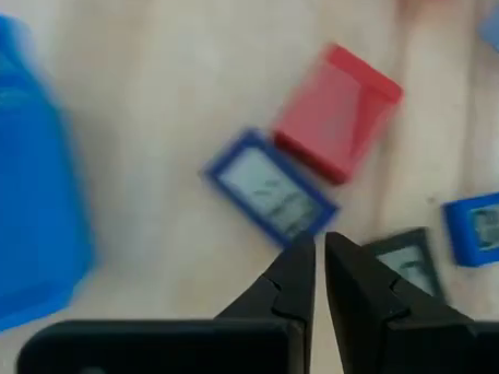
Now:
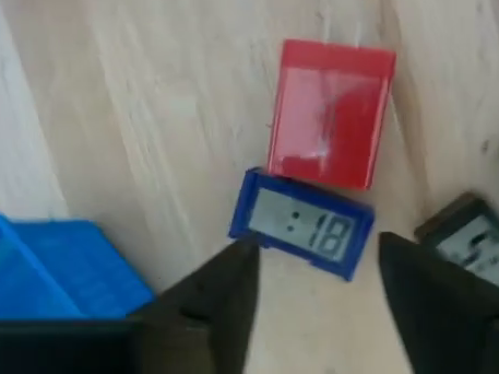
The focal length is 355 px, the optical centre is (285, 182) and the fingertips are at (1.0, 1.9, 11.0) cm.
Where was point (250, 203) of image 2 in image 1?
[234, 156]
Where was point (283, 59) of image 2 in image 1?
[323, 55]
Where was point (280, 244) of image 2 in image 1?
[242, 202]
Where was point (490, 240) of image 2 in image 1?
[417, 269]
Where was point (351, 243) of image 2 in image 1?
[310, 226]
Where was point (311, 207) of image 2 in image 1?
[289, 183]
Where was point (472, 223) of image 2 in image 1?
[407, 249]
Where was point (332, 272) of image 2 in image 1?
[279, 247]
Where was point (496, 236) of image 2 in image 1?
[422, 268]
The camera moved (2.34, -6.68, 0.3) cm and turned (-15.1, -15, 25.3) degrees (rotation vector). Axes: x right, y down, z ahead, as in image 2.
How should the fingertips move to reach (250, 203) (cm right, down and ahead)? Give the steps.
Match in image 1: (234, 156)
Lens distortion: small
With the camera's turn undone = (234, 156) rotated by (15.1, 15, -25.3) degrees = (297, 66)
Shift in y = 66 - 203 = -137 px
Pixels from centre = 66 - 182 = -116 px
Depth = (focal length × move down - pixels from centre × move ahead) / shift = (355 × (-6.68) - (-116) × 0.3) / (-137) = (-2371.4 - (-34.8)) / (-137) = -2336.6 / (-137) = 17.1 cm
Right of the camera = (x - centre x) × depth / focal length = (250 - 285) × 17.1 / 355 = -1.7 cm
Down from the camera = (y - centre y) × depth / focal length = (203 - 182) × 17.1 / 355 = 1.0 cm
From the fingertips = (right, down, depth) - fingertips = (-1.7, 1.0, 17.1) - (1.0, 1.9, 11.0) = (-2.7, -0.9, 6.1) cm
Is that point where the fingertips would close? no
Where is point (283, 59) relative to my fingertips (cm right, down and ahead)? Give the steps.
Match in image 1: (323, 55)
Lens distortion: small
With the camera's turn undone = (323, 55) rotated by (15.1, 15, -25.3) degrees = (337, -99)
Shift in y = -99 - 59 = -158 px
Pixels from centre = -99 - 182 = -281 px
Depth = (focal length × move down - pixels from centre × move ahead) / shift = (355 × (-6.68) - (-281) × 0.3) / (-158) = (-2371.4 - (-84.3)) / (-158) = -2287.1 / (-158) = 14.5 cm
Right of the camera = (x - centre x) × depth / focal length = (283 - 285) × 14.5 / 355 = -0.1 cm
Down from the camera = (y - centre y) × depth / focal length = (59 - 182) × 14.5 / 355 = -5.0 cm
From the fingertips = (right, down, depth) - fingertips = (-0.1, -5.0, 14.5) - (1.0, 1.9, 11.0) = (-1.1, -6.9, 3.5) cm
Is that point where the fingertips would close? no
